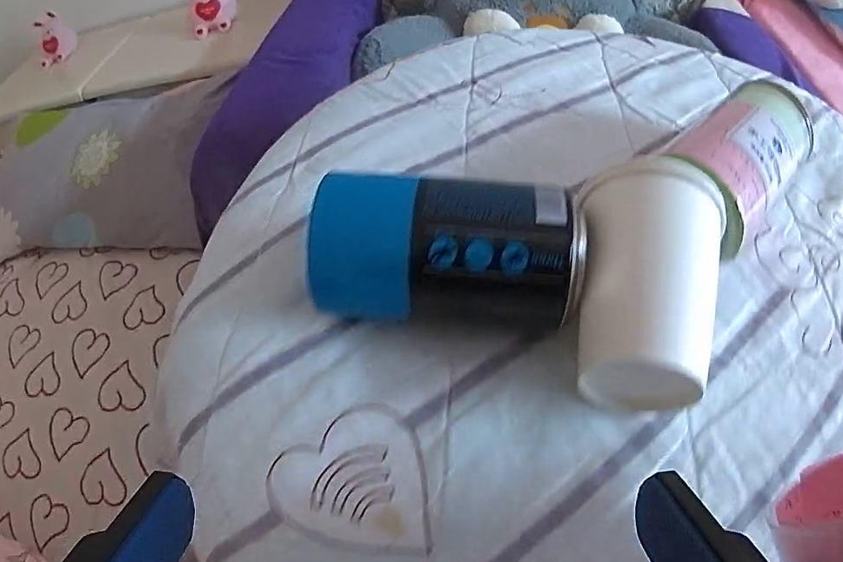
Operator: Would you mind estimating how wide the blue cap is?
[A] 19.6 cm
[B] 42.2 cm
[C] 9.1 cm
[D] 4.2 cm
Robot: [D] 4.2 cm
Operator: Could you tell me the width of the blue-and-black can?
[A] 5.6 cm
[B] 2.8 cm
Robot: [A] 5.6 cm
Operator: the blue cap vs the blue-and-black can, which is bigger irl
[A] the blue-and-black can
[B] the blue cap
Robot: [A] the blue-and-black can
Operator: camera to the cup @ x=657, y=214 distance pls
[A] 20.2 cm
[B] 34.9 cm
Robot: [A] 20.2 cm
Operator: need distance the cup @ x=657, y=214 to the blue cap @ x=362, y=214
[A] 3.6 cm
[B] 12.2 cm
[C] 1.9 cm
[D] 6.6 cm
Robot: [B] 12.2 cm
